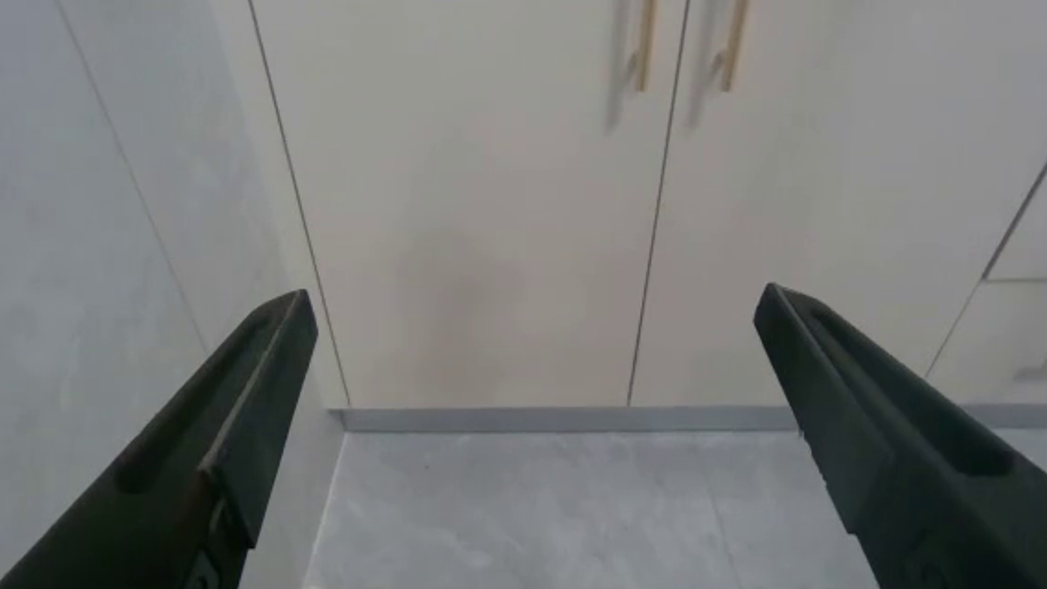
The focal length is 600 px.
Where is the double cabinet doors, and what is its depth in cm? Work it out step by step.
Location: (646, 197)
Edges: (300, 201), (1020, 201)
Size in the image = 1020 - 300 = 720 px
True size ~ 79.6 cm
Depth = focal length * true size / size in the image = 600 * 79.6 / 720 = 66.3 cm
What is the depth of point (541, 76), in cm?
57.3
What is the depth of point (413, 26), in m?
0.547
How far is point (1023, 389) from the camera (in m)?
0.833
